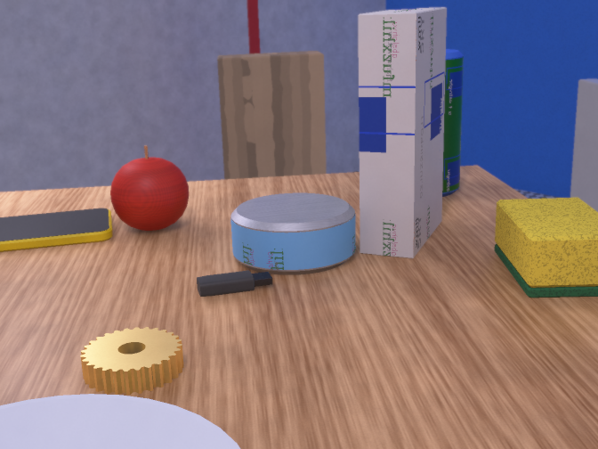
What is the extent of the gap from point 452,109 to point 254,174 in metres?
1.41

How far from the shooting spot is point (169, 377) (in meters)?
0.36

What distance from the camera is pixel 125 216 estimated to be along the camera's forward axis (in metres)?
0.58

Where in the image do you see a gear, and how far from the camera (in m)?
(132, 361), 0.359 m

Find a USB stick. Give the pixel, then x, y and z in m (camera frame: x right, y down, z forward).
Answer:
[231,282], at (-0.041, 0.036, 0.467)

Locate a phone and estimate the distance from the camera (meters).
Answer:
(20, 232), 0.580 meters

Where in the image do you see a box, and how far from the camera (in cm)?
[400,128], 49.9 cm

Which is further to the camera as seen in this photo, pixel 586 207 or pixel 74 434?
pixel 586 207

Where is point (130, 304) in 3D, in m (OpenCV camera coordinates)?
(-0.102, 0.048, 0.459)

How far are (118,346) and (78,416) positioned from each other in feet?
0.25

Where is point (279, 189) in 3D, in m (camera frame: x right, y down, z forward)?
(-0.018, -0.033, 0.718)

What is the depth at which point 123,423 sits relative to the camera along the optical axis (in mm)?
297

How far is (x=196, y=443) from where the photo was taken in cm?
28.0

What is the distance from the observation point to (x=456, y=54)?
2.110 ft

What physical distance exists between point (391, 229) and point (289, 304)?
0.11 m

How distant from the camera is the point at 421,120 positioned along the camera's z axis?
20.08 inches

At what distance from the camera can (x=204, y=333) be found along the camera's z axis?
416mm

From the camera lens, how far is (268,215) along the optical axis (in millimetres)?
508

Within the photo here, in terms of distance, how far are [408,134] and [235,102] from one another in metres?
1.52

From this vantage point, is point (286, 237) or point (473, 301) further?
point (286, 237)
